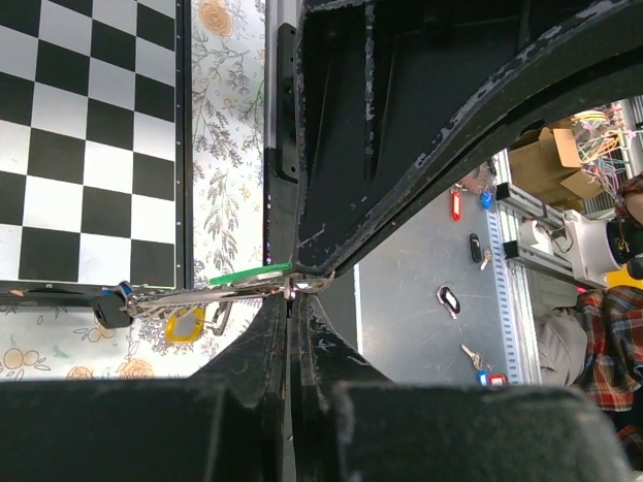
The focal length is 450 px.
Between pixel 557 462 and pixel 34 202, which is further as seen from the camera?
pixel 34 202

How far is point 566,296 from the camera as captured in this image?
1076 millimetres

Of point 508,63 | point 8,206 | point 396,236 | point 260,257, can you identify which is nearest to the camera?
point 508,63

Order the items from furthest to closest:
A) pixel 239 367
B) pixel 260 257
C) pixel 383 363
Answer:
pixel 383 363 > pixel 260 257 > pixel 239 367

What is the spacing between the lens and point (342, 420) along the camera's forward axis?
3.2cm

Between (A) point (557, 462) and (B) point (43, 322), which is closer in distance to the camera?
(A) point (557, 462)

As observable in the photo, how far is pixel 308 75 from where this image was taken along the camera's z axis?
134 mm

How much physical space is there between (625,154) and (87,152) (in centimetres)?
398.2

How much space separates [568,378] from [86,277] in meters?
0.908

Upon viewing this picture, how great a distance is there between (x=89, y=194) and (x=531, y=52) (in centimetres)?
30.0

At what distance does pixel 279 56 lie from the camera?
0.505 metres

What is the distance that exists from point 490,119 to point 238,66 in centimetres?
40.8

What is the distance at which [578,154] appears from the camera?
2849 millimetres

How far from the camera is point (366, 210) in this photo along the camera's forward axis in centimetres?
12.8

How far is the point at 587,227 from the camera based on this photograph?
0.973 meters

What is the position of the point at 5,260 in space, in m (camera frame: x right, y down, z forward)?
(-0.198, 0.012, 0.266)

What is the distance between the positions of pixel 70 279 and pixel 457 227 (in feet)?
1.840

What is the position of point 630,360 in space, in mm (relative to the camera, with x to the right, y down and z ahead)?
(640, 249, 939)

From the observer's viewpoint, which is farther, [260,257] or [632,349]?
[632,349]

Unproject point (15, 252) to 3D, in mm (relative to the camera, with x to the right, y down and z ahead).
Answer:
(-195, 7, 271)

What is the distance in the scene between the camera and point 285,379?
0.081 m

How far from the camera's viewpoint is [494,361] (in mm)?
683

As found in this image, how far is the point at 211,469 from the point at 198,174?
39.5 centimetres
